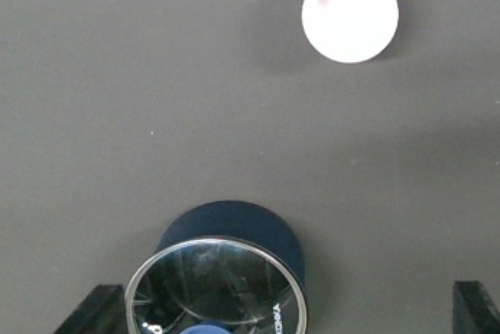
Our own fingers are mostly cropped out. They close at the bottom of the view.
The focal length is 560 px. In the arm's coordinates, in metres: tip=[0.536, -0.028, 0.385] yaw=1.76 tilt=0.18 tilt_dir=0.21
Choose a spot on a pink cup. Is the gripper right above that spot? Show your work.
Pink cup: pixel (350, 15)
Spot straight below the gripper: (314, 65)
Gap right in the picture ≈ 0.032 m
Gap up in the picture ≈ 0.055 m
Picture right, in the arm's axes = (cos(yaw), sin(yaw)) = (cos(1.76), sin(1.76)) = (-0.188, 0.982)
Picture up, in the arm's axes = (-sin(yaw), cos(yaw)) = (-0.982, -0.188)
Move = gap right × picture right + gap up × picture up = 0.032 × (-0.188, 0.982) + 0.055 × (-0.982, -0.188) = (-0.060, 0.021) m
Target = tip + move = (0.536, -0.028) + (-0.060, 0.021) = (0.476, -0.007) m
Length of the move = √((-0.060)² + 0.021²) = 0.064 m
Lined up (within 0.02 m)? 0.064 ≥ 0.02, so no
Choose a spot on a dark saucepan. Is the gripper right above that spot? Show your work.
Dark saucepan: pixel (221, 311)
Spot straight below the gripper: (314, 65)
Gap right in the picture ≈ -0.090 m
Gap up in the picture ≈ -0.221 m
Picture right, in the arm's axes = (cos(yaw), sin(yaw)) = (cos(1.76), sin(1.76)) = (-0.188, 0.982)
Picture up, in the arm's axes = (-sin(yaw), cos(yaw)) = (-0.982, -0.188)
Move = gap right × picture right + gap up × picture up = -0.090 × (-0.188, 0.982) + (-0.221) × (-0.982, -0.188) = (0.234, -0.047) m
Target = tip + move = (0.536, -0.028) + (0.234, -0.047) = (0.770, -0.075) m
Length of the move = √(0.234² + (-0.047)²) = 0.239 m
Lined up (within 0.02 m)? 0.239 ≥ 0.02, so no
